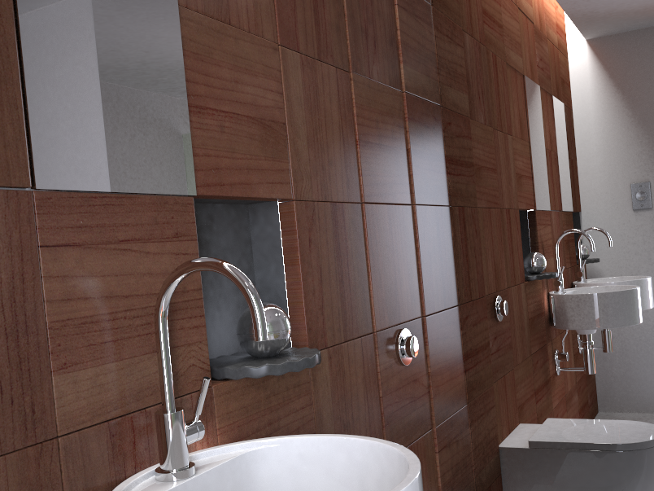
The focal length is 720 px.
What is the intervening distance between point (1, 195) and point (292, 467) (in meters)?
0.60

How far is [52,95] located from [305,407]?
78 centimetres

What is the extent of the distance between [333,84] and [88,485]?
1052 mm

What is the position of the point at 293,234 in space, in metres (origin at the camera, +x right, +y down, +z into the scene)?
(-0.07, -0.02, 1.49)

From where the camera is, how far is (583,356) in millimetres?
2107

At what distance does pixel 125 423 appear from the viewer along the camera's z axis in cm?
103

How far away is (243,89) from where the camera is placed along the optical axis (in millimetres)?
1366

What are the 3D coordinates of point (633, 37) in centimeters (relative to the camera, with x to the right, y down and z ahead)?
(86, -58, 202)

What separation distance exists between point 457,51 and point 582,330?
0.94 meters

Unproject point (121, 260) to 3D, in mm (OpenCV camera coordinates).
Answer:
(-297, 23, 1055)

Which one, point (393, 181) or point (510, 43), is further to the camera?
point (510, 43)

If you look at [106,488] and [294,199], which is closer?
[106,488]

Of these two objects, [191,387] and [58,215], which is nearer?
[58,215]

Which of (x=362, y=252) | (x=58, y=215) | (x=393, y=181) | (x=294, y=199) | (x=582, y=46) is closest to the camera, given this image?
(x=58, y=215)

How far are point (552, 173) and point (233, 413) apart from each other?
132 cm

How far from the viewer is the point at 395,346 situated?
72.9 inches

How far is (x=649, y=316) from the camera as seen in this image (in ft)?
6.61

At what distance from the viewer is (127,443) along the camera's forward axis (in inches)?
40.5

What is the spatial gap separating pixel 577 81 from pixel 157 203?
1441 mm

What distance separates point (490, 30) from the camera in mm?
2212

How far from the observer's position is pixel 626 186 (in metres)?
2.03

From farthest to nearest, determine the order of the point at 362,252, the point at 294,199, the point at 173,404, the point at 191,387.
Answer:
1. the point at 362,252
2. the point at 294,199
3. the point at 191,387
4. the point at 173,404

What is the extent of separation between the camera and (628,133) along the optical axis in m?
2.03
